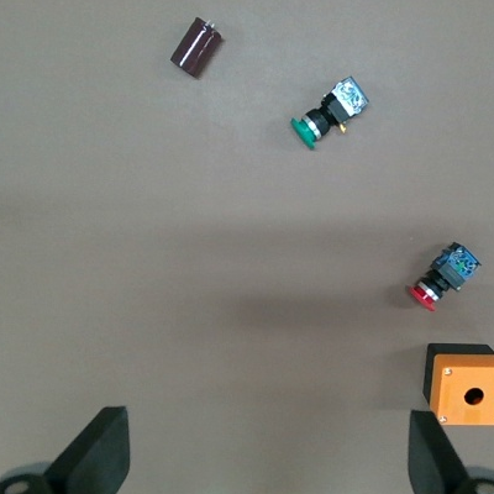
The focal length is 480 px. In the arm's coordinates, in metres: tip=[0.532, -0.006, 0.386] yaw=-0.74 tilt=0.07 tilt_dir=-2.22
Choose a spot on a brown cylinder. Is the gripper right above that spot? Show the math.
Brown cylinder: at (200, 41)
Where the gripper would land: (289, 235)
Offset right in the image ≈ -0.084 m
Offset up in the image ≈ 0.205 m
Image right, in the arm's axes = (cos(yaw), sin(yaw)) = (cos(-0.74), sin(-0.74)) = (0.738, -0.674)
Image up, in the arm's axes = (-sin(yaw), cos(yaw)) = (0.674, 0.738)
Move = offset right * image right + offset up * image up = -0.084 * (0.738, -0.674) + 0.205 * (0.674, 0.738) = (0.076, 0.208) m
New position = tip + move = (0.532, -0.006) + (0.076, 0.208) = (0.608, 0.202) m
Length of the move = sqrt(0.076^2 + 0.208^2) = 0.221 m
Lined up (within 0.02 m)? 0.221 >= 0.02, so no
